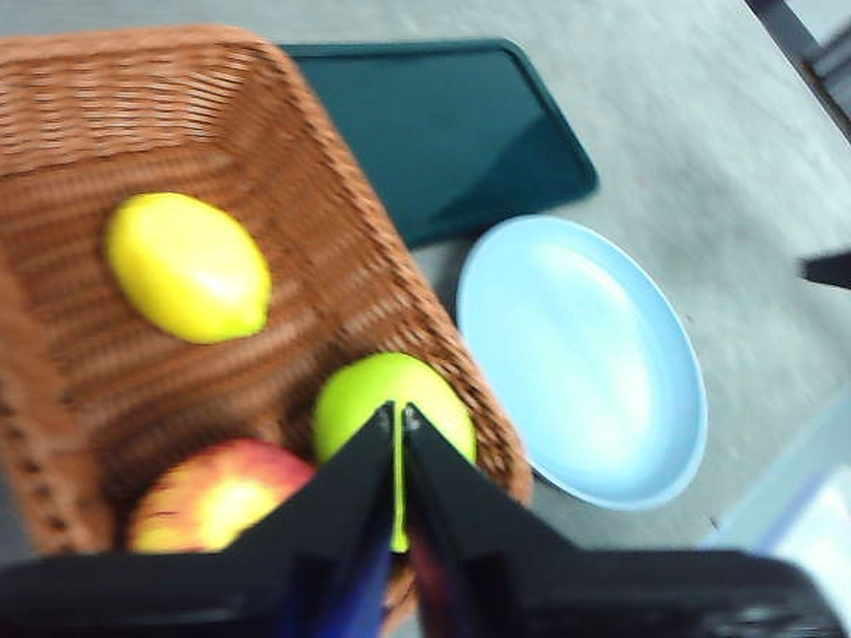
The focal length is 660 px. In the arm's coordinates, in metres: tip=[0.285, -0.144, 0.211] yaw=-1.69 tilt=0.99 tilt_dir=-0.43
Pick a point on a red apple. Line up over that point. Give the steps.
Red apple: pixel (207, 499)
Where the gripper would land: (205, 576)
Offset right in the image ≈ -0.015 m
Offset up in the image ≈ 0.013 m
Image right, in the arm's axes = (cos(yaw), sin(yaw)) = (cos(-1.69), sin(-1.69)) = (-0.119, -0.993)
Image up, in the arm's axes = (-sin(yaw), cos(yaw)) = (0.993, -0.119)
Move = offset right · image right + offset up · image up = -0.015 · (-0.119, -0.993) + 0.013 · (0.993, -0.119) = (0.015, 0.013) m
Target = tip + move = (0.285, -0.144) + (0.015, 0.013) = (0.300, -0.131) m
Length of the move = √(0.015² + 0.013²) = 0.01985 m
Lined up already (within 0.02 m)? 0.01985 < 0.02, so yes
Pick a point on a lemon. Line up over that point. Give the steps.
Lemon: pixel (188, 266)
Where the gripper would land: (205, 576)
Offset right in the image ≈ -0.036 m
Offset up in the image ≈ 0.110 m
Image right, in the arm's axes = (cos(yaw), sin(yaw)) = (cos(-1.69), sin(-1.69)) = (-0.119, -0.993)
Image up, in the arm's axes = (-sin(yaw), cos(yaw)) = (0.993, -0.119)
Move = offset right · image right + offset up · image up = -0.036 · (-0.119, -0.993) + 0.110 · (0.993, -0.119) = (0.114, 0.023) m
Target = tip + move = (0.285, -0.144) + (0.114, 0.023) = (0.399, -0.121) m
Length of the move = √(0.114² + 0.023²) = 0.116 m
Lined up already (within 0.02 m)? 0.116 ≥ 0.02, so no
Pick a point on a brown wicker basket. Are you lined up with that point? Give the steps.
Brown wicker basket: pixel (12, 133)
Where the gripper would land: (205, 576)
Offset right in the image ≈ -0.122 m
Offset up in the image ≈ 0.178 m
Image right, in the arm's axes = (cos(yaw), sin(yaw)) = (cos(-1.69), sin(-1.69)) = (-0.119, -0.993)
Image up, in the arm's axes = (-sin(yaw), cos(yaw)) = (0.993, -0.119)
Move = offset right · image right + offset up · image up = -0.122 · (-0.119, -0.993) + 0.178 · (0.993, -0.119) = (0.191, 0.100) m
Target = tip + move = (0.285, -0.144) + (0.191, 0.100) = (0.476, -0.044) m
Length of the move = √(0.191² + 0.100²) = 0.216 m
Lined up (within 0.02 m)? 0.216 ≥ 0.02, so no
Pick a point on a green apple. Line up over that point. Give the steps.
Green apple: pixel (424, 385)
Where the gripper would land: (205, 576)
Offset right in the image ≈ 0.070 m
Offset up in the image ≈ 0.071 m
Image right, in the arm's axes = (cos(yaw), sin(yaw)) = (cos(-1.69), sin(-1.69)) = (-0.119, -0.993)
Image up, in the arm's axes = (-sin(yaw), cos(yaw)) = (0.993, -0.119)
Move = offset right · image right + offset up · image up = 0.070 · (-0.119, -0.993) + 0.071 · (0.993, -0.119) = (0.062, -0.078) m
Target = tip + move = (0.285, -0.144) + (0.062, -0.078) = (0.347, -0.222) m
Length of the move = √(0.062² + (-0.078)²) = 0.100 m
Lined up already (within 0.02 m)? 0.100 ≥ 0.02, so no
